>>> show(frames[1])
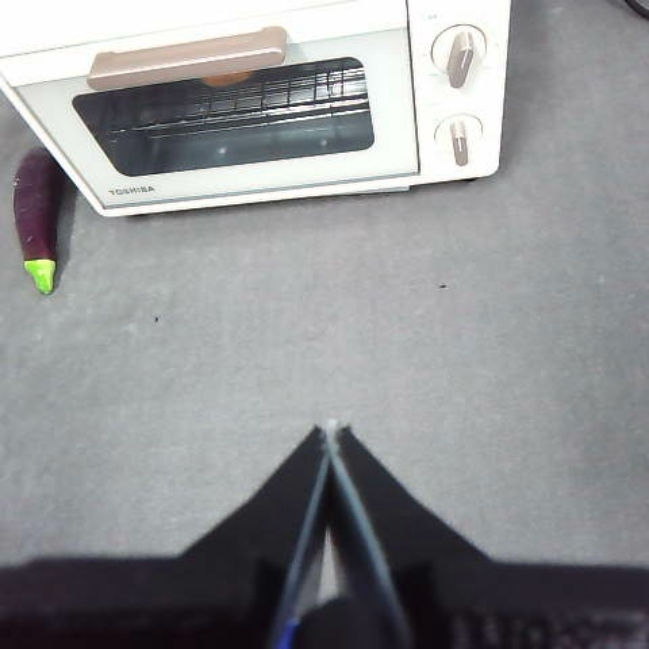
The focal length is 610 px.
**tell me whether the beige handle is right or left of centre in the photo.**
left

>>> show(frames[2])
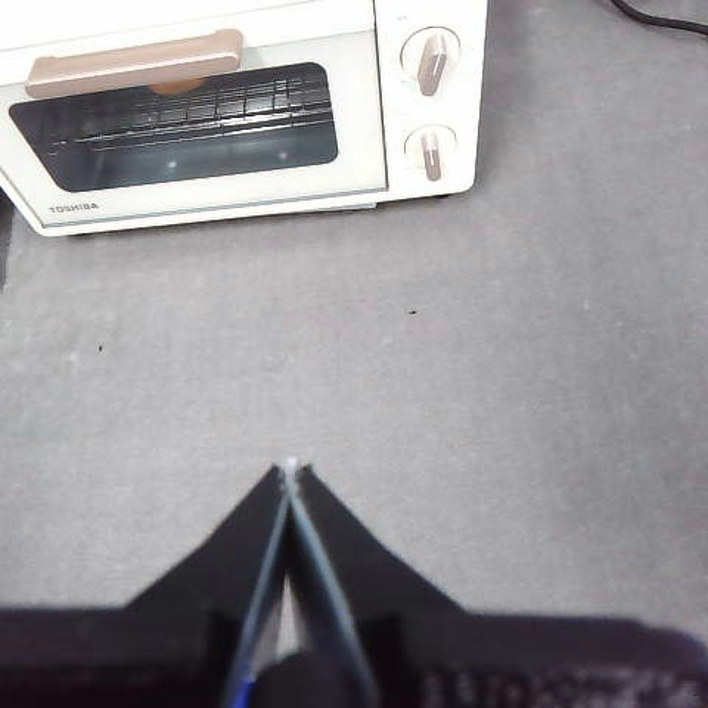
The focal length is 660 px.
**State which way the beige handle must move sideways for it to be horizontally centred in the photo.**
right

